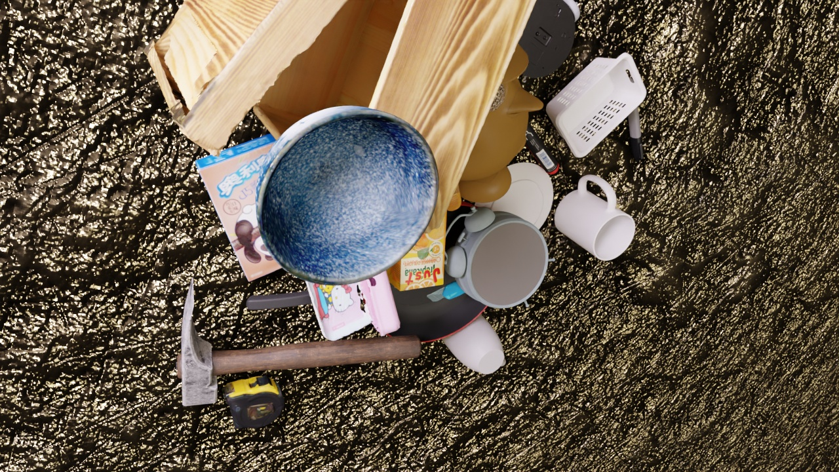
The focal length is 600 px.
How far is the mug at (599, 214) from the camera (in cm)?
86.9
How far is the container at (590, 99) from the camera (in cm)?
80.1
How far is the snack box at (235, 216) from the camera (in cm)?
67.7
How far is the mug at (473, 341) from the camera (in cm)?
89.8
